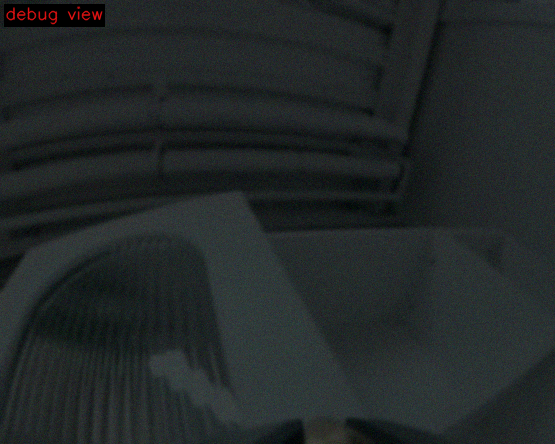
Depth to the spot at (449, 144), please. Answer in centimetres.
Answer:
~111.5 centimeters
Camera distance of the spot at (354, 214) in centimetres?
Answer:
~134.5 centimeters
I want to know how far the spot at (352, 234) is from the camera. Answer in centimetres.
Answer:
~44.1 centimeters
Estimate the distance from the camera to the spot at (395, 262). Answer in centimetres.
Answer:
~50.3 centimeters
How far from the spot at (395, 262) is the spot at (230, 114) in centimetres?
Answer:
~67.7 centimeters
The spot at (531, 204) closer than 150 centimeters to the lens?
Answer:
yes
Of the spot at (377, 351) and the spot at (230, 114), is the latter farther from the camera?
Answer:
yes
